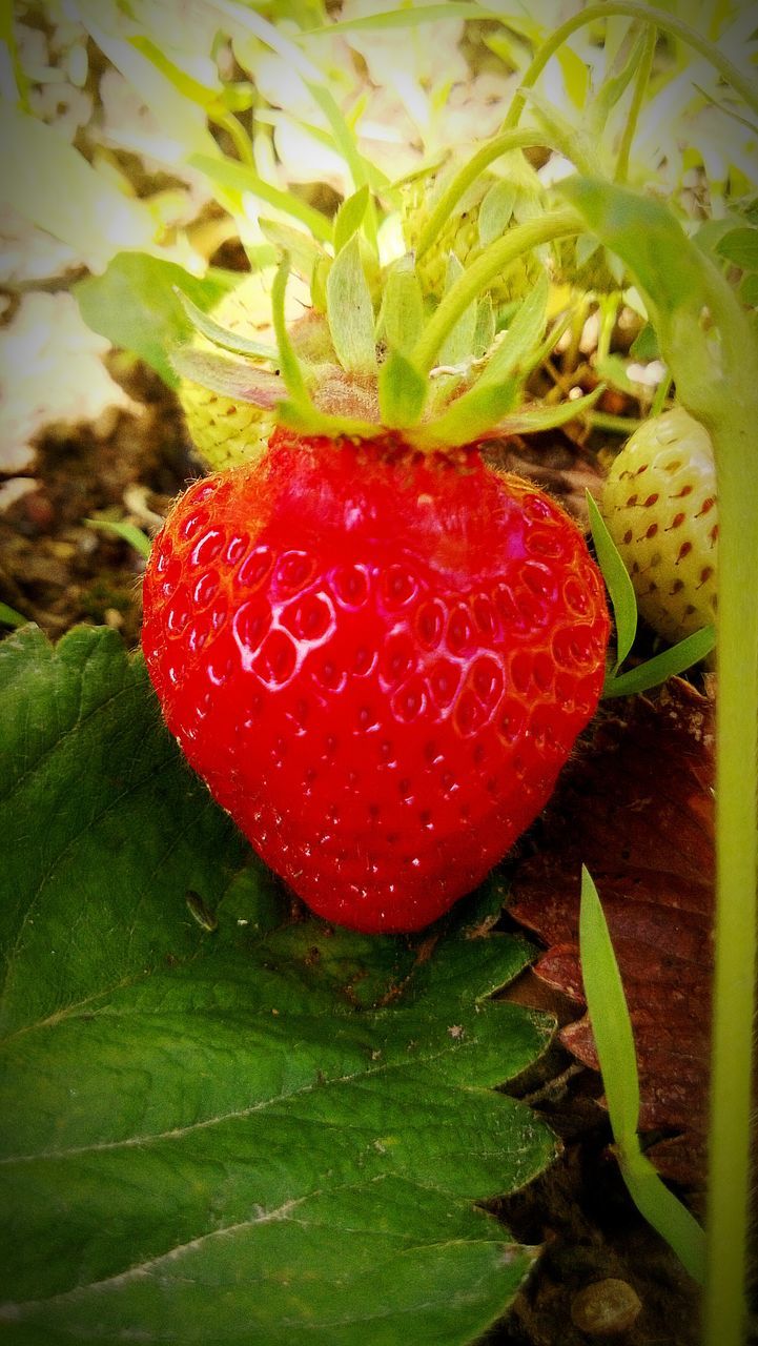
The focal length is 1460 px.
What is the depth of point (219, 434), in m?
0.138
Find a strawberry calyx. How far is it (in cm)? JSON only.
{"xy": [392, 342], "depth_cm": 10.3}
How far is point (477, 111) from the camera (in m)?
0.168
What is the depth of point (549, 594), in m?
0.106
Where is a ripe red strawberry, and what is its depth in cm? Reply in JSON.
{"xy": [373, 664], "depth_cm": 10.0}
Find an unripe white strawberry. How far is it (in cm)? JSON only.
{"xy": [668, 523], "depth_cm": 12.3}
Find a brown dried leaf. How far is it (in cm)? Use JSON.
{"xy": [639, 898], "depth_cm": 11.5}
